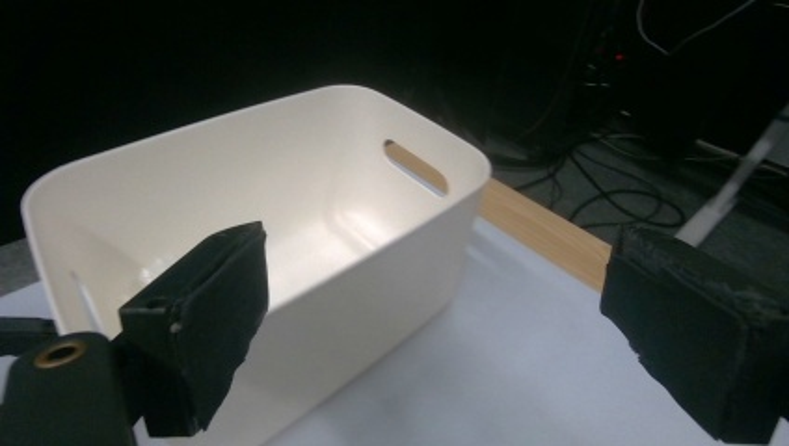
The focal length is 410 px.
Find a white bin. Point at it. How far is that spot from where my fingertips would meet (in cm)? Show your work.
Where the fingertips would meet: pixel (425, 246), depth ≈ 11.2 cm
White bin: pixel (283, 162), depth ≈ 37.1 cm
Forward = object depth − fingertip depth = 37.1 − 11.2 = 25.9 cm
Right of the fingertips ≈ -11.0 cm
Down from the fingertips ≈ -6.1 cm
Distance = √(forward² + right² + down²) = √(25.9² + (-11.0)² + (-6.1)²) = 28.8 cm
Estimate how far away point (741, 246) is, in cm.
132.6
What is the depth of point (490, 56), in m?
1.369
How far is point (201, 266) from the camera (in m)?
0.070
